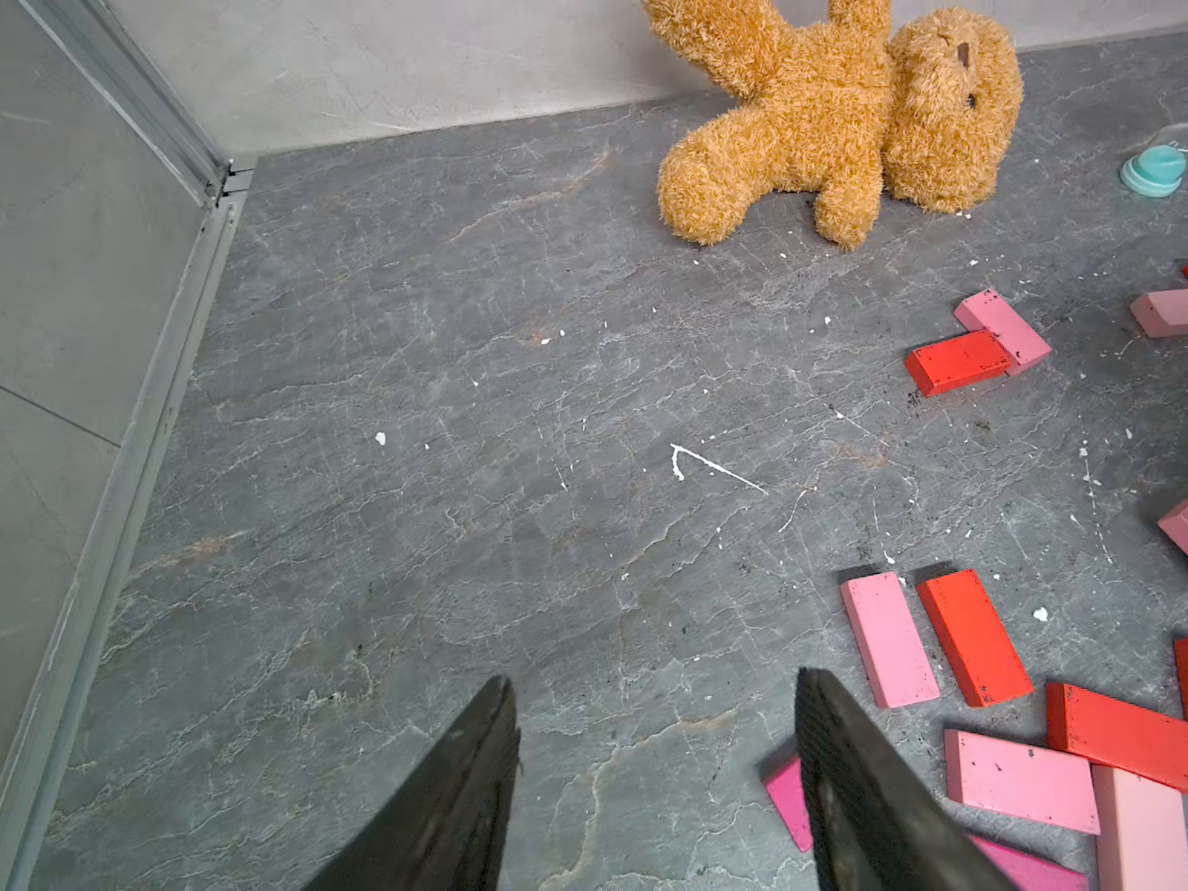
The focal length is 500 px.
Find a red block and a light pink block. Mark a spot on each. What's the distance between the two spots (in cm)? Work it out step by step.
Red block: at (1127, 737), depth ≈ 23.3 cm
Light pink block: at (894, 657), depth ≈ 25.3 cm
Offset in the image plane ≈ 10.4 cm
Depth offset = 25.3 - 23.3 = 2.0 cm
Total distance = sqrt(offset in the image plane^2 + depth offset^2) = sqrt(10.4^2 + 2.0^2) = 10.6 cm
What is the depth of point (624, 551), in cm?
29.6
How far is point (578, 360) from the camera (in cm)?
36.2
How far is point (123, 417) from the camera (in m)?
0.402
